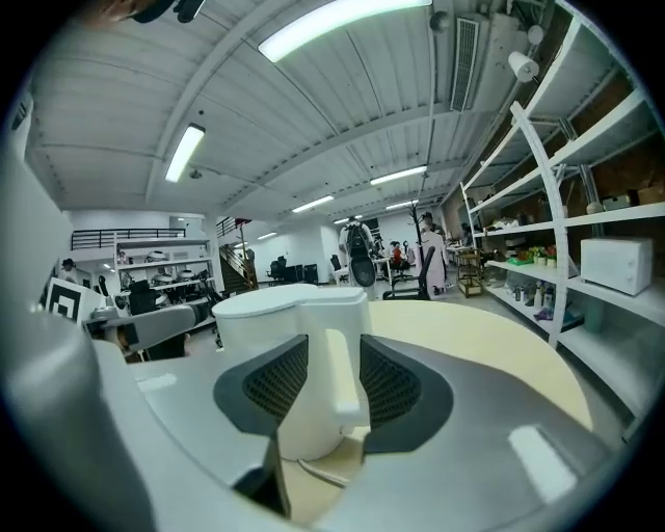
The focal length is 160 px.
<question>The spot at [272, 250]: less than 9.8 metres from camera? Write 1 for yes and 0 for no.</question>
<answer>1</answer>
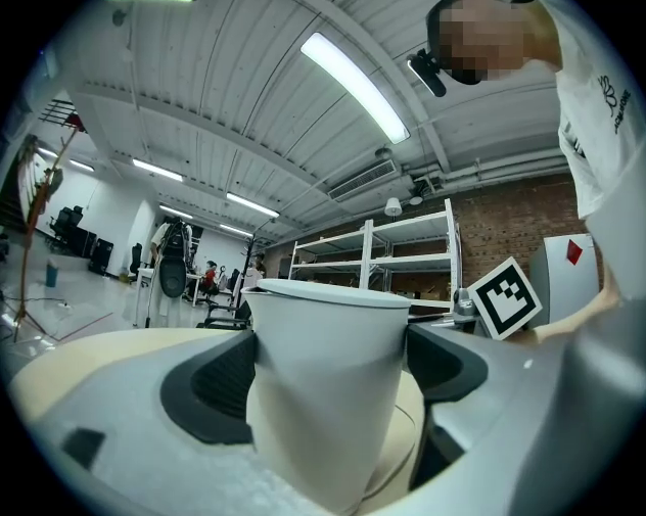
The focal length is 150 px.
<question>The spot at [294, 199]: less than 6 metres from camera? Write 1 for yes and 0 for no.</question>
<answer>1</answer>
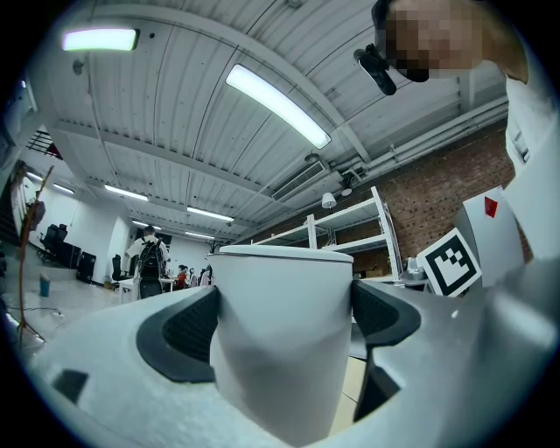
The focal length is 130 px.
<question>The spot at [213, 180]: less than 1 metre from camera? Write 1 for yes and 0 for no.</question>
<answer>0</answer>
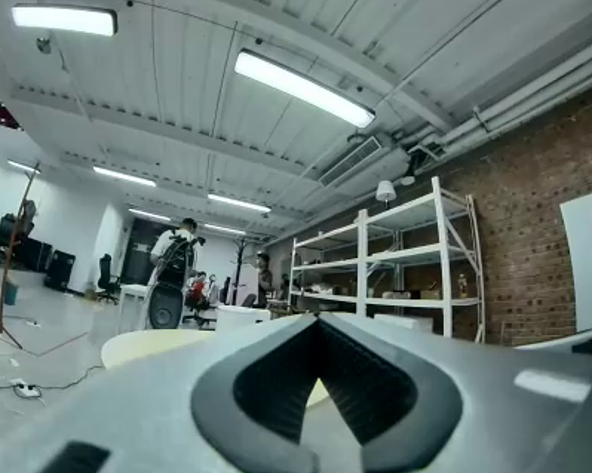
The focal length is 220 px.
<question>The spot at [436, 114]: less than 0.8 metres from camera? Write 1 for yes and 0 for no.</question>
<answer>0</answer>
